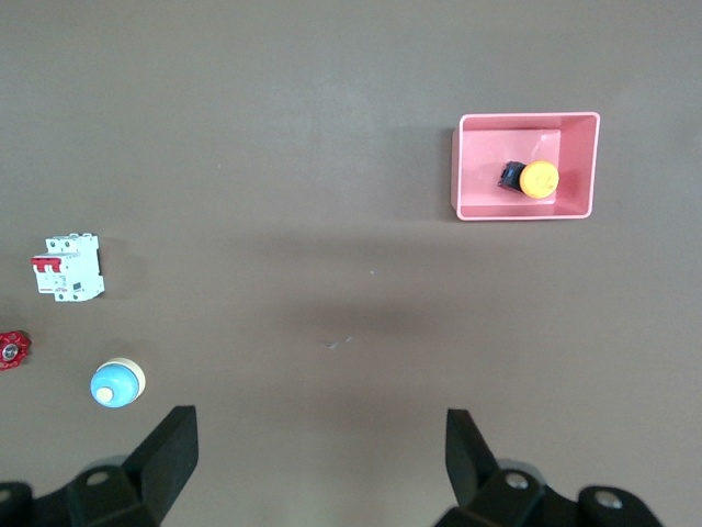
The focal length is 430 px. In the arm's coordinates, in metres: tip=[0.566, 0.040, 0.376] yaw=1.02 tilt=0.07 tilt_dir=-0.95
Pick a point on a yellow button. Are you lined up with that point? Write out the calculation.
Yellow button: pixel (540, 178)
Spot straight below the gripper: (350, 257)
Gap right in the image ≈ 0.198 m
Gap up in the image ≈ 0.096 m
Image right, in the arm's axes = (cos(yaw), sin(yaw)) = (cos(1.02), sin(1.02)) = (0.523, 0.852)
Image up, in the arm's axes = (-sin(yaw), cos(yaw)) = (-0.852, 0.523)
Move = gap right × image right + gap up × image up = 0.198 × (0.523, 0.852) + 0.096 × (-0.852, 0.523) = (0.022, 0.219) m
New position = tip + move = (0.566, 0.040) + (0.022, 0.219) = (0.588, 0.259) m
Distance to move = √(0.022² + 0.219²) = 0.220 m
Lined up (within 0.02 m)? 0.220 ≥ 0.02, so no
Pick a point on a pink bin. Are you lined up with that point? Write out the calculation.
Pink bin: pixel (488, 139)
Spot straight below the gripper: (350, 257)
Gap right in the image ≈ 0.167 m
Gap up in the image ≈ 0.143 m
Image right, in the arm's axes = (cos(yaw), sin(yaw)) = (cos(1.02), sin(1.02)) = (0.523, 0.852)
Image up, in the arm's axes = (-sin(yaw), cos(yaw)) = (-0.852, 0.523)
Move = gap right × image right + gap up × image up = 0.167 × (0.523, 0.852) + 0.143 × (-0.852, 0.523) = (-0.034, 0.217) m
New position = tip + move = (0.566, 0.040) + (-0.034, 0.217) = (0.532, 0.257) m
Distance to move = √((-0.034)² + 0.217²) = 0.220 m
Lined up (within 0.02 m)? 0.220 ≥ 0.02, so no
